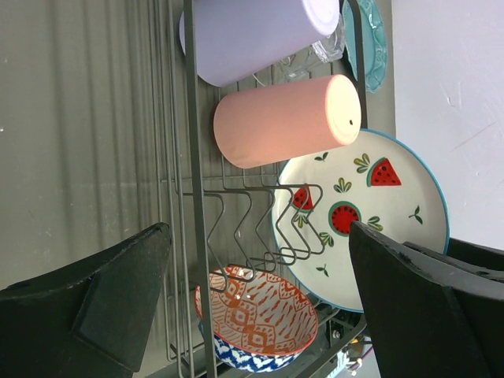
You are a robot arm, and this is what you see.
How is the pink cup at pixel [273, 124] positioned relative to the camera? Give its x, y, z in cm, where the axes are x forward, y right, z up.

27.5, 1.6, 5.9

